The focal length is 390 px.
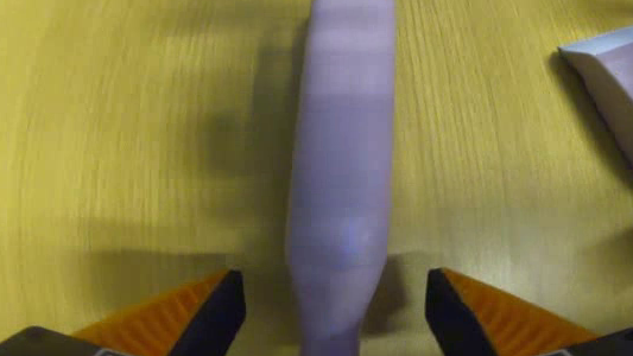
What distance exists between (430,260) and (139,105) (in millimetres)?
166

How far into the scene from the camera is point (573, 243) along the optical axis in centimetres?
15.8

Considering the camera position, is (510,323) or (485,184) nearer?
(510,323)

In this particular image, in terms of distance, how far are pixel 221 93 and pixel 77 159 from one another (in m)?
0.090

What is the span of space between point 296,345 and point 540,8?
24.7 cm

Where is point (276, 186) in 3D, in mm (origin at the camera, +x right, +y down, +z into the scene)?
(-18, 5, 172)

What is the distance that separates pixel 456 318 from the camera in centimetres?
11.4

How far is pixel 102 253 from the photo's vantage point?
0.549 ft

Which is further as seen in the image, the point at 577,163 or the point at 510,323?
the point at 577,163

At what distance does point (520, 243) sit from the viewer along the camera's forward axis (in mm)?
160

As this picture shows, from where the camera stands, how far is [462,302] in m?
0.115

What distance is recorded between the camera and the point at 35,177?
175 millimetres

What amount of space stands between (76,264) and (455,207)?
0.191 metres

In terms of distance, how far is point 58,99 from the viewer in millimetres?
182

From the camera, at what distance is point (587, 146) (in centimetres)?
16.4

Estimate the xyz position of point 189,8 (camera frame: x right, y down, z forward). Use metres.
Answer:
(-0.074, -0.106, 0.187)

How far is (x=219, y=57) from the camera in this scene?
182 millimetres

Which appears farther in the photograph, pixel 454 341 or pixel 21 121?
pixel 21 121

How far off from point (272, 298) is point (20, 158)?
171 mm

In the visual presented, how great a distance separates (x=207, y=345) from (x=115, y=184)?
0.108 meters

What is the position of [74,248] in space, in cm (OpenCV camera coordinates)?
(-12.6, 4.8, 16.8)
